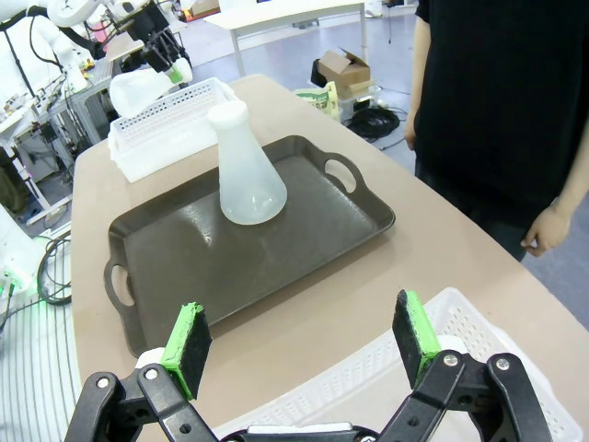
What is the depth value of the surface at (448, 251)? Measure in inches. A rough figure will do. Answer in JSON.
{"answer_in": 16}

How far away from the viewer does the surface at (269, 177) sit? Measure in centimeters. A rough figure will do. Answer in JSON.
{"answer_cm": 46}

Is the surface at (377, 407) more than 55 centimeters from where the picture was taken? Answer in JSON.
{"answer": false}

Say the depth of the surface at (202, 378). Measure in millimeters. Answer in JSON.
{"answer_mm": 349}

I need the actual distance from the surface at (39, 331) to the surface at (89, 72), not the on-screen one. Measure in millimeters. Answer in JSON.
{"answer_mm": 2450}

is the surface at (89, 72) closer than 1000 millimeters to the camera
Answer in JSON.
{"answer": false}

